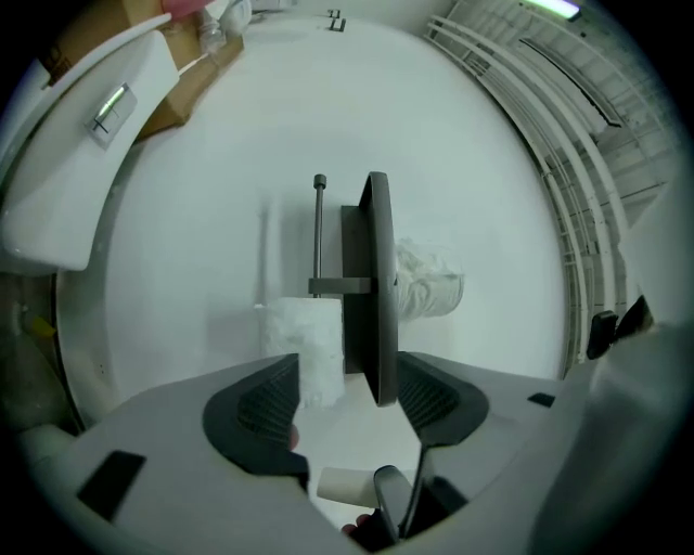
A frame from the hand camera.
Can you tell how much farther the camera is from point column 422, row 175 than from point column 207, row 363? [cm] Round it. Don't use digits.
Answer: thirteen centimetres
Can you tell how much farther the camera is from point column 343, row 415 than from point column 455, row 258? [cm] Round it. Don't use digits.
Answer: six centimetres
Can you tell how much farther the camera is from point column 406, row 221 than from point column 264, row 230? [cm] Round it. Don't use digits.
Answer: six centimetres
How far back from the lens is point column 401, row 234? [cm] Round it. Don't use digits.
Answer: thirty centimetres
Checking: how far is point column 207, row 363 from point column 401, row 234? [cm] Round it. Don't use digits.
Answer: forty-two centimetres
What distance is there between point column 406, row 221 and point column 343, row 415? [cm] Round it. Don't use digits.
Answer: thirty-eight centimetres
